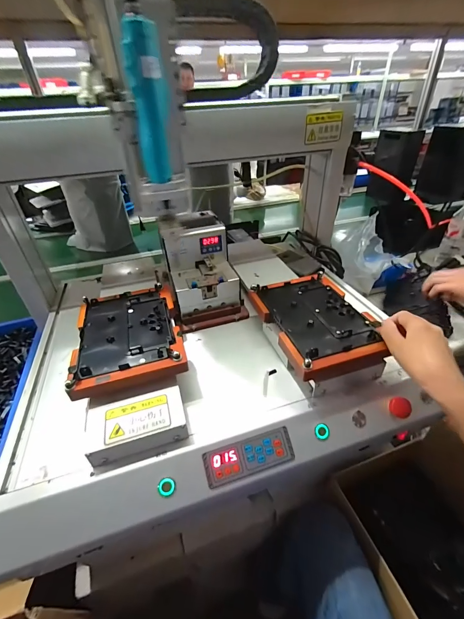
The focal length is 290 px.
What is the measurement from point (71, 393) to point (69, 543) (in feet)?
0.574

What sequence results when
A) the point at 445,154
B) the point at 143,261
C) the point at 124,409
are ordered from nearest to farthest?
the point at 124,409
the point at 143,261
the point at 445,154

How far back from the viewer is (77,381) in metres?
0.370

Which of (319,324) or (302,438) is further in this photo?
(319,324)

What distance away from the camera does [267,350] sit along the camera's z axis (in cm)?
49.4

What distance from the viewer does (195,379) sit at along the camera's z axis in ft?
1.464

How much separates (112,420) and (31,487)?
0.109 meters

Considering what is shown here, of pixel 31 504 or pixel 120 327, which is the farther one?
pixel 120 327

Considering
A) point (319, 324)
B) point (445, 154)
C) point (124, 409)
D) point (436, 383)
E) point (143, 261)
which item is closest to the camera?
point (436, 383)

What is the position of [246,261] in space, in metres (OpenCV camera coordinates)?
(0.037, -0.120, 0.717)

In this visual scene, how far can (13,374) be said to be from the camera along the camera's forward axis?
606 mm

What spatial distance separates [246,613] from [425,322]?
85.2cm

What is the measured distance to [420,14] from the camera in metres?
1.236

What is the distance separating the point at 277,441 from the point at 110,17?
1.785ft

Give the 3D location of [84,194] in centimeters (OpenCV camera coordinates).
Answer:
(-57.1, -44.4, 110.4)

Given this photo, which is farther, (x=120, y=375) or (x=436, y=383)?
(x=120, y=375)

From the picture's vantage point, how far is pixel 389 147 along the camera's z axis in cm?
200.7

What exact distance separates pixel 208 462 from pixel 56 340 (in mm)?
378

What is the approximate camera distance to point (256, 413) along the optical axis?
1.315 feet

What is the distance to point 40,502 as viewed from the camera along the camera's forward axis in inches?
13.15

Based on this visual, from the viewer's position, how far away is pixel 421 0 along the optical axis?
3.909 feet

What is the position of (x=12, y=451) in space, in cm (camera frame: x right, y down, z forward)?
(-28.5, 18.4, 36.9)

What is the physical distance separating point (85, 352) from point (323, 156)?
2.032 feet
